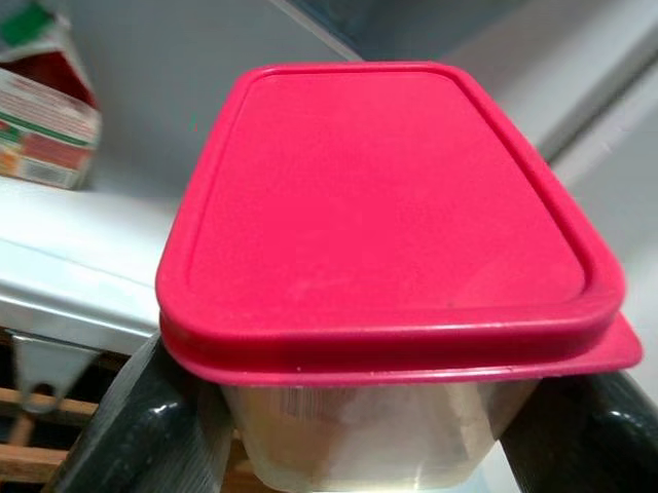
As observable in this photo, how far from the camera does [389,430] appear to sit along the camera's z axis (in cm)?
7.2

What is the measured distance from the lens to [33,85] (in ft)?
0.735

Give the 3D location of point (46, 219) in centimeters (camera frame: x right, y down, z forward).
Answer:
(-16.8, -1.4, 24.5)

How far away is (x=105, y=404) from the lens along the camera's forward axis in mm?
60

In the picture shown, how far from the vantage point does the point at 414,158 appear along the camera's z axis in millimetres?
75

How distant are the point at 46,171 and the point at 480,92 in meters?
0.271

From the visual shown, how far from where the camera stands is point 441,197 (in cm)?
6.7

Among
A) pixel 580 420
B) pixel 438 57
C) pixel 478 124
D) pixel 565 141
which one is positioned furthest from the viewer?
pixel 438 57

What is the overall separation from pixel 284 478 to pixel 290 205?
6.1cm

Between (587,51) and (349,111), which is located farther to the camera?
(587,51)

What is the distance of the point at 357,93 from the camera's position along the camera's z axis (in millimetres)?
93

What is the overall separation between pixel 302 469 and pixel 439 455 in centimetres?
2.8

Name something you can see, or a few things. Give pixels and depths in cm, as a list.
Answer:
- shelf lip (62, 299): 21.7 cm

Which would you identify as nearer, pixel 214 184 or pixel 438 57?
pixel 214 184

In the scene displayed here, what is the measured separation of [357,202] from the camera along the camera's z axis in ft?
0.220

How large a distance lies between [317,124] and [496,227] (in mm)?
41

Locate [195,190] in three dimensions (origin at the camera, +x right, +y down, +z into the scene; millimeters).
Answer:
(-22, -9, 67)

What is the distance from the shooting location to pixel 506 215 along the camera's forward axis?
0.210 feet
